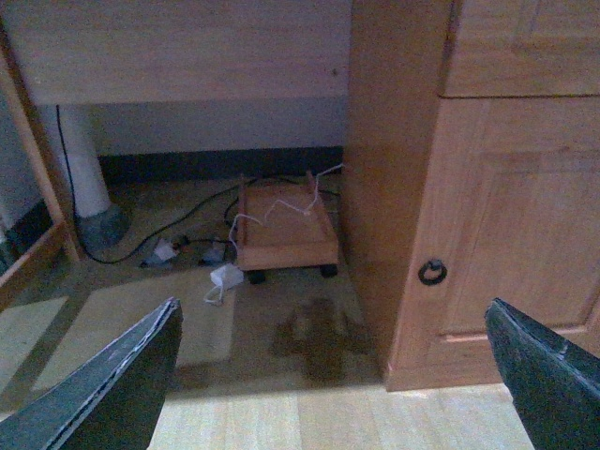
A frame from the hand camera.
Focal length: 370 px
Of point (163, 266) and point (551, 166), the shallower in depth is point (551, 166).
Measured from the camera, point (98, 399) is 6.6cm away.
Checking point (130, 429) against point (546, 88), the farther from the camera turns out to be point (546, 88).
Looking at point (67, 244) and point (443, 234), the camera sits closer to point (443, 234).
